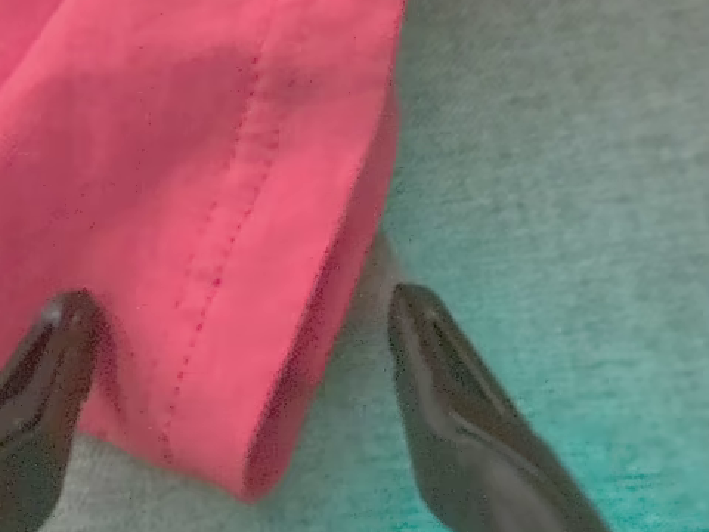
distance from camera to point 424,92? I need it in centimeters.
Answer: That's 11.8 centimeters.
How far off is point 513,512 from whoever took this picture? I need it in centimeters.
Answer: About 7.5 centimeters.
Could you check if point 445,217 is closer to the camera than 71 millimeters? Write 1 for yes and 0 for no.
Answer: 0
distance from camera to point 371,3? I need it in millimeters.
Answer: Around 105 millimeters.
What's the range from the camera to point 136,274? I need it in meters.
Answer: Roughly 0.107 meters from the viewpoint.
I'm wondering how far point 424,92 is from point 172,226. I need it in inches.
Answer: I get 1.8 inches.
